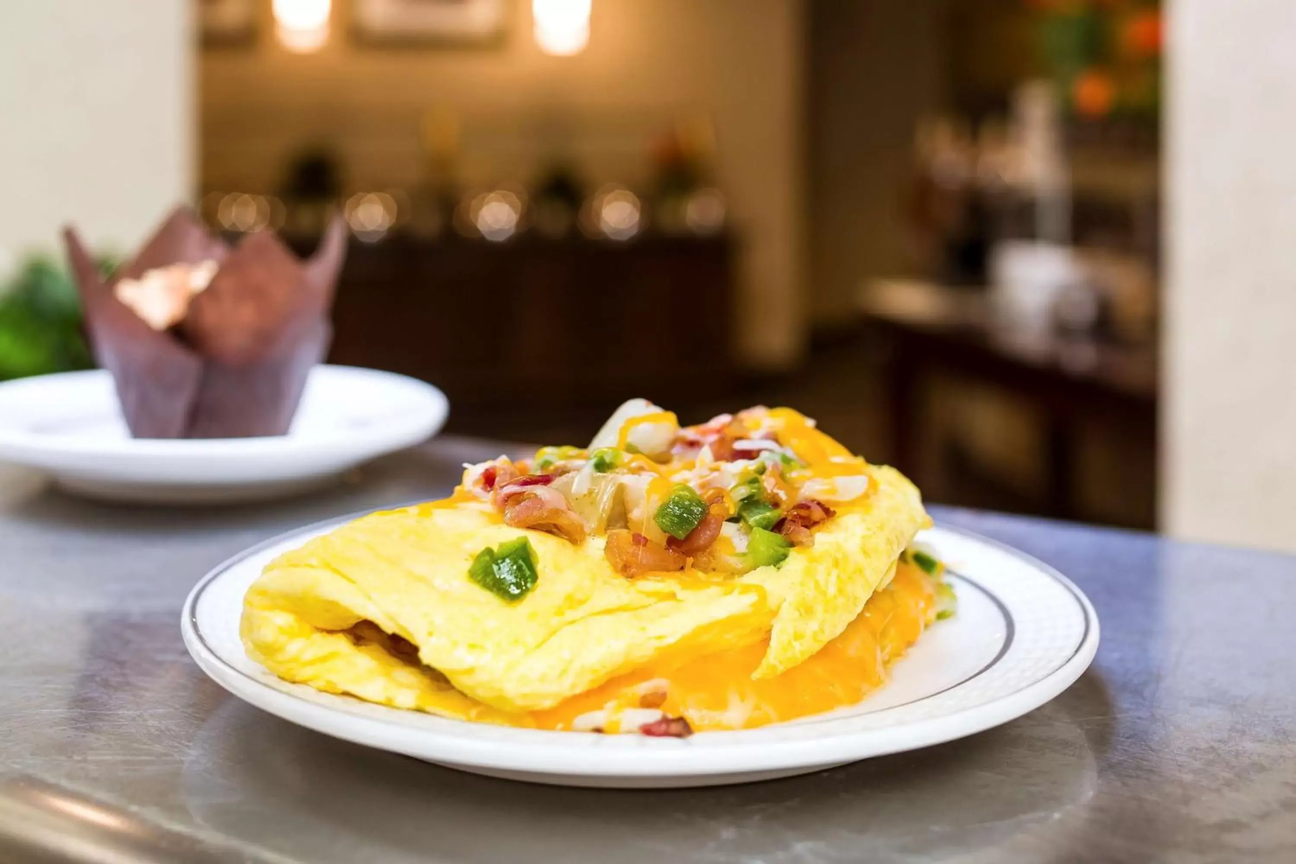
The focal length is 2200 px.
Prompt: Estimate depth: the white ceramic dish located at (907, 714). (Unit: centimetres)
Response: 54.5

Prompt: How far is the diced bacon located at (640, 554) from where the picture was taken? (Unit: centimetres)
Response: 58.5

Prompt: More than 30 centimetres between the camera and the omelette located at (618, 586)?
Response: yes

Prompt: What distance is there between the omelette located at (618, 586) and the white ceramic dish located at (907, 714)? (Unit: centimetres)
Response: 8.3

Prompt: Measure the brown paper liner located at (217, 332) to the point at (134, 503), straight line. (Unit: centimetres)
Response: 7.7

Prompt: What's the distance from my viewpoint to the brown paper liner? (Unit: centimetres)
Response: 89.4

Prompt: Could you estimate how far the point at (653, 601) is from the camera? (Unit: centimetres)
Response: 56.9

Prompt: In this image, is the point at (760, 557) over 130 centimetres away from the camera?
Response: no

